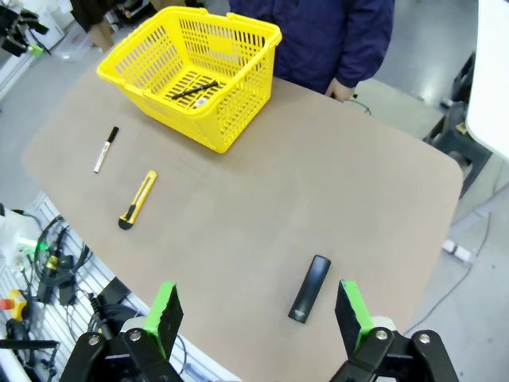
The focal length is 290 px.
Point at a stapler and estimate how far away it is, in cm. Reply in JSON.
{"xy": [310, 288], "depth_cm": 44.1}
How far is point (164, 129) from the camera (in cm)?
67.3
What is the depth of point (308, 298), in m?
0.44
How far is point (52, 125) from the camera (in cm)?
78.2
